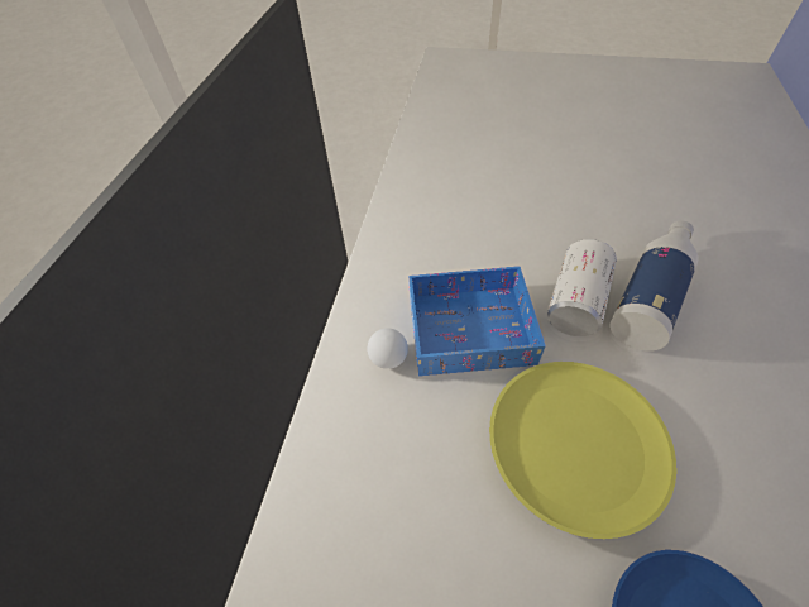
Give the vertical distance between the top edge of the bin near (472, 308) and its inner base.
4.1 centimeters
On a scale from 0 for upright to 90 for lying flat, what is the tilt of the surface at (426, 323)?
90 deg
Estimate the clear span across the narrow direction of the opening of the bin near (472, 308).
11.9 centimeters
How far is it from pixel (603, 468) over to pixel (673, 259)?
28.0 centimeters
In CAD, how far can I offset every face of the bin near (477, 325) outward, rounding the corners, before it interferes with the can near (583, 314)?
2.1 centimeters
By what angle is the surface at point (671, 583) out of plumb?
90 deg
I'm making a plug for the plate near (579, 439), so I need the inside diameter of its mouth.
18.5 centimeters
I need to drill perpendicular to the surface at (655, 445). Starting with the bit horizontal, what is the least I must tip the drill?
66 deg
